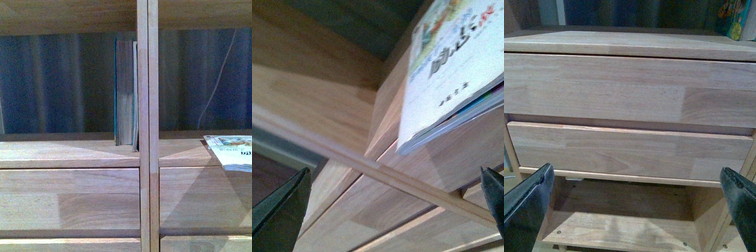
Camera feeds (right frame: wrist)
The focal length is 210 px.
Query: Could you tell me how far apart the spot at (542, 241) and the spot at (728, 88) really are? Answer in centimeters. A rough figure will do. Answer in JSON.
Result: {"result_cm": 73}
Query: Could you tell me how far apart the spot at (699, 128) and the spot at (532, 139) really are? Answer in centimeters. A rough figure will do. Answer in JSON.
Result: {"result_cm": 38}
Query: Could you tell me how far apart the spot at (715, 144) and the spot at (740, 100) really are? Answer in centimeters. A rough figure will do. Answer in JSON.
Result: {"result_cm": 11}
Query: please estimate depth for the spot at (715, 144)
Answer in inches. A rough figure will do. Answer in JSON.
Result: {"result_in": 18}
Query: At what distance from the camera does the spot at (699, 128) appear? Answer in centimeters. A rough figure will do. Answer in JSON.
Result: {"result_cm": 45}
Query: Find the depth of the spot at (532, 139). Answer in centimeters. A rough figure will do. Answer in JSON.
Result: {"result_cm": 48}
